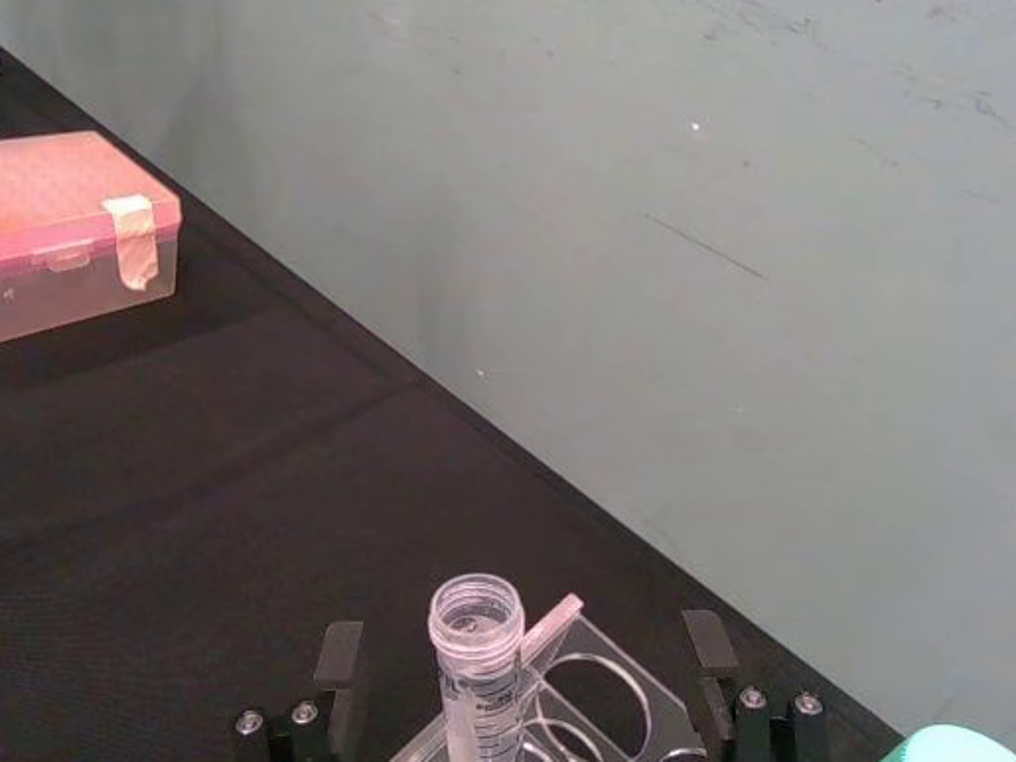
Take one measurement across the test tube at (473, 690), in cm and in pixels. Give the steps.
Real size ≈ 1.5 cm
Edge pixels: (440, 690), (519, 690)
Size in pixels = 519 − 440 = 79 px
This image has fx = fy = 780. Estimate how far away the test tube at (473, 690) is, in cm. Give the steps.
Depth = focal length × real size / size in pixels = 780 × 1.5 / 79 = 14.8 cm
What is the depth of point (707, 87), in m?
0.608
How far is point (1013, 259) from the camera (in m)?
0.519
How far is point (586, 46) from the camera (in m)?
0.659
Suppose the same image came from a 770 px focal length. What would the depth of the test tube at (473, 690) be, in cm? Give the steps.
Depth = focal length × real size / size in pixels = 770 × 1.5 / 79 = 14.6 cm
